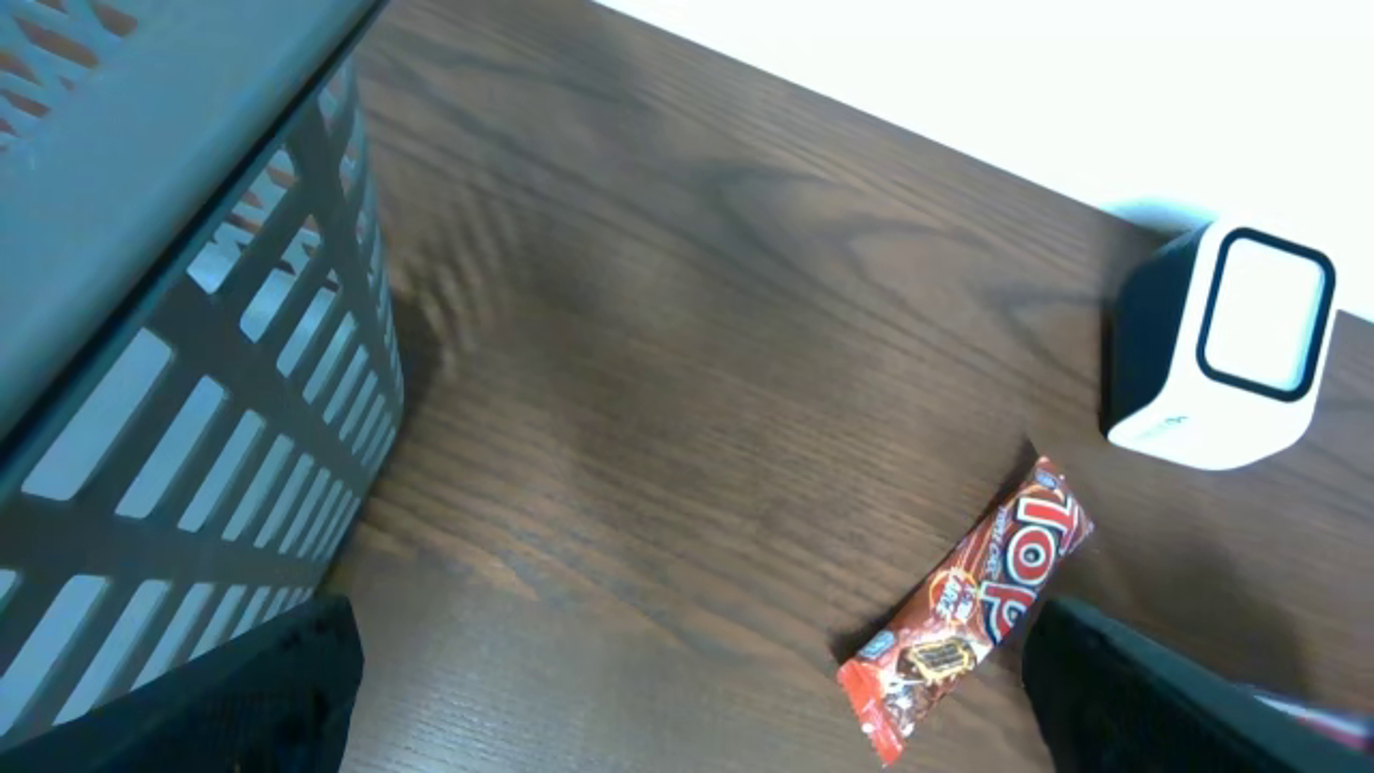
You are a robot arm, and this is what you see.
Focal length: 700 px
Along whichever side is longest, how long is the orange-edged packet?
Answer: Around 162 millimetres.
What's the distance to the basket from the camera position?
Answer: Around 137 millimetres.
How long would a straight line from the basket at (202, 361) to the orange-edged packet at (960, 613) be?
Answer: Around 329 millimetres.
Estimate depth: the orange-edged packet.
Answer: Around 342 millimetres.
